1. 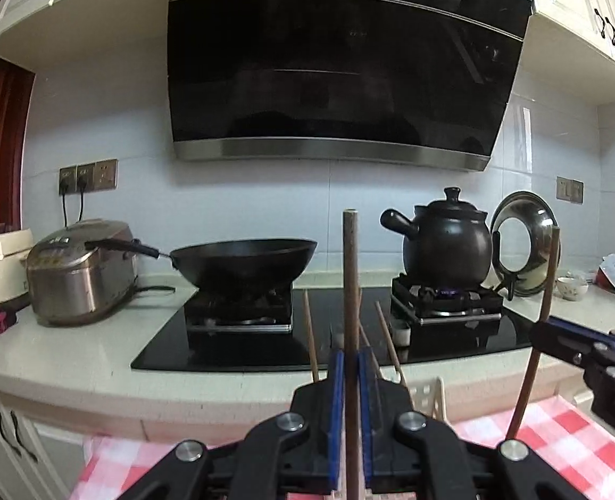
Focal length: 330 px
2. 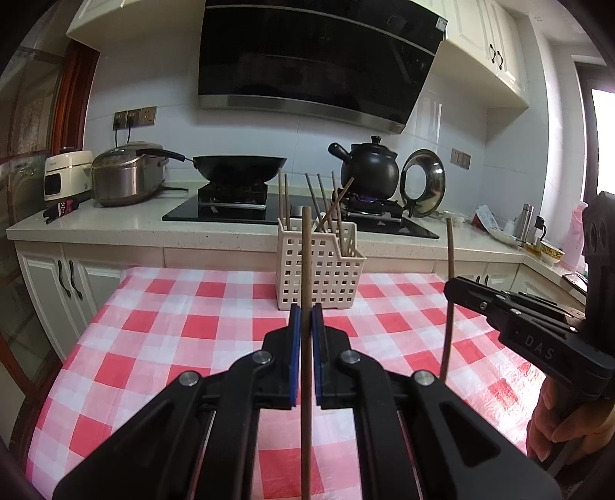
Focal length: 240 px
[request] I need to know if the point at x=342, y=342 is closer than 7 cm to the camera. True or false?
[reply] False.
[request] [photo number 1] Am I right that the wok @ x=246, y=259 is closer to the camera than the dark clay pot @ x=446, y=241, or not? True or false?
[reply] True.
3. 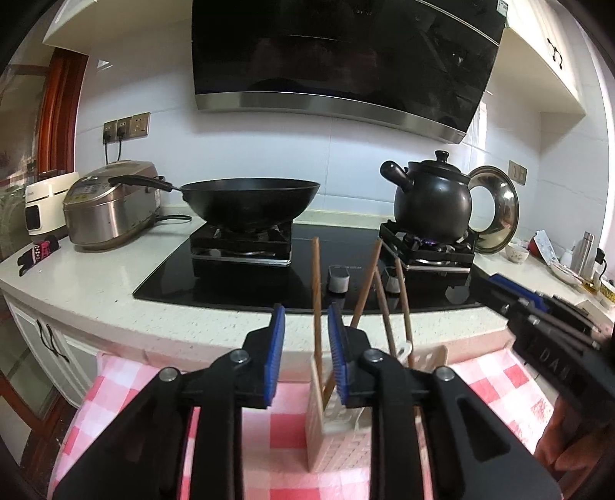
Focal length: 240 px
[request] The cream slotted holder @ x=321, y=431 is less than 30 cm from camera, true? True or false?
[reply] True.
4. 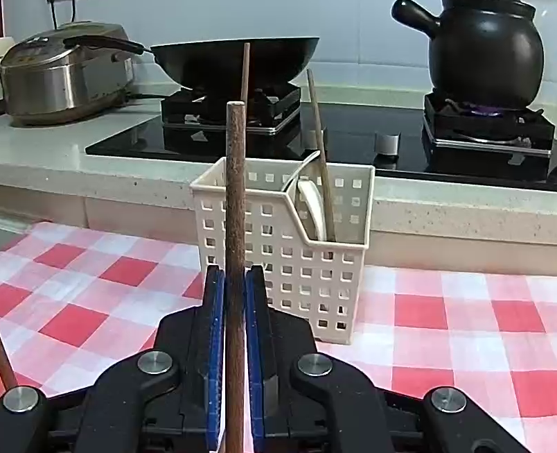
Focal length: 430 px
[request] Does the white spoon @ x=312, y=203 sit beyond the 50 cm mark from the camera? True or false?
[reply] False.
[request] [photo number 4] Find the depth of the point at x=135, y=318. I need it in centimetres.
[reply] 41.4 cm.
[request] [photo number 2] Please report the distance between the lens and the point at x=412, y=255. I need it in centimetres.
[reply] 57.9 cm.
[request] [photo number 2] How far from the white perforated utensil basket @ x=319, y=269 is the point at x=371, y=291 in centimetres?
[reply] 18.1 cm.
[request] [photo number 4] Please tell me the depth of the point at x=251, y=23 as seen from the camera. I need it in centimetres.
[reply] 96.4 cm.
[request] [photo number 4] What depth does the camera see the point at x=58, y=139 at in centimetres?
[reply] 70.6 cm.
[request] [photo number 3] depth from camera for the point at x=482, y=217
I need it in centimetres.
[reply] 64.2 cm.
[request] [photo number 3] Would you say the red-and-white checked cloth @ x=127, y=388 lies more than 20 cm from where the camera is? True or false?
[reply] True.
